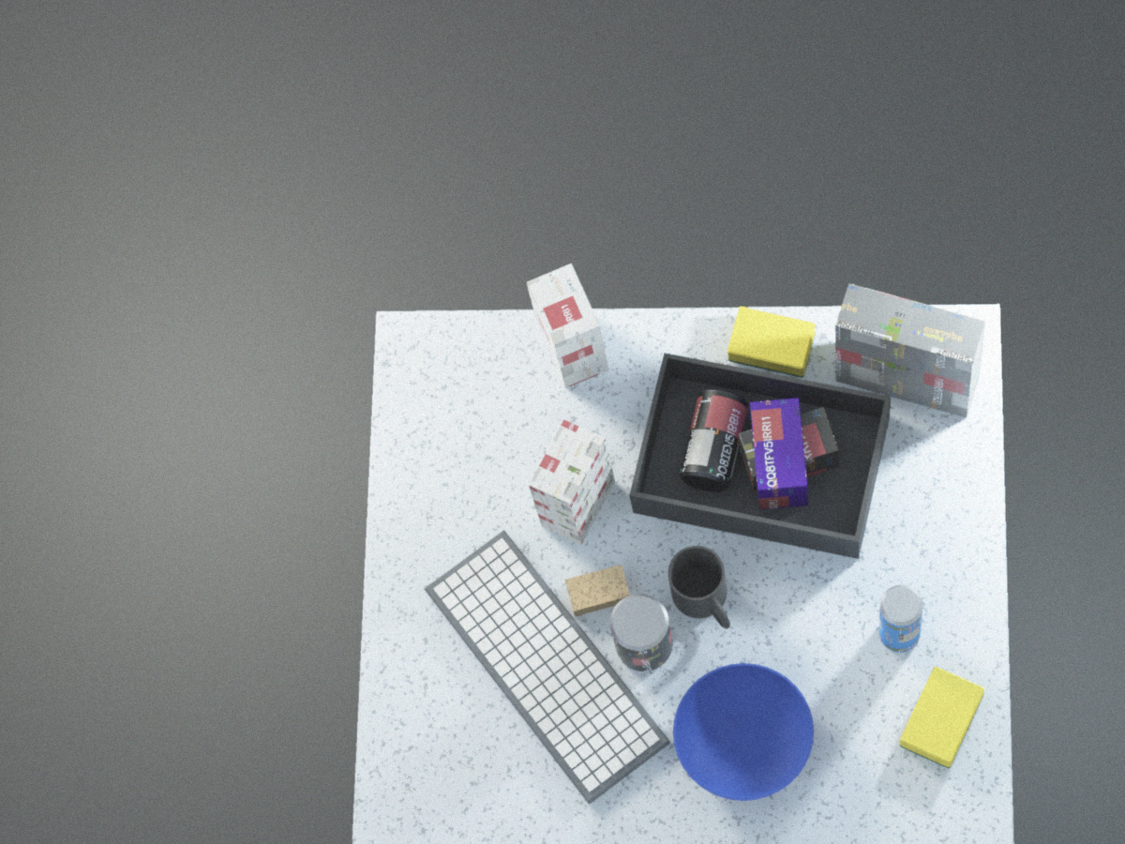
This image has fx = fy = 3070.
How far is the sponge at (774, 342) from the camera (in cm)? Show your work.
Real size ≈ 10.5 cm
Edge pixels: (732, 333), (810, 350)
Size in the image = √((810 - 732)² + (350 - 333)²) = 80 px
Depth = focal length · real size / size in the image = 3070 · 10.5 / 80 = 402.9 cm
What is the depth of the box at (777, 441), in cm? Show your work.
Real size ≈ 13.7 cm
Edge pixels: (774, 401), (784, 506)
Size in the image = √((784 - 774)² + (506 - 401)²) = 105 px
Depth = focal length · real size / size in the image = 3070 · 13.7 / 105 = 400.6 cm
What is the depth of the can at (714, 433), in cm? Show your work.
Real size ≈ 13.2 cm
Edge pixels: (702, 490), (725, 390)
Size in the image = √((725 - 702)² + (490 - 390)²) = 103 px
Depth = focal length · real size / size in the image = 3070 · 13.2 / 103 = 393.4 cm
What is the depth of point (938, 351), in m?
3.84
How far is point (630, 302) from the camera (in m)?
5.01
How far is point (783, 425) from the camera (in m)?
3.95
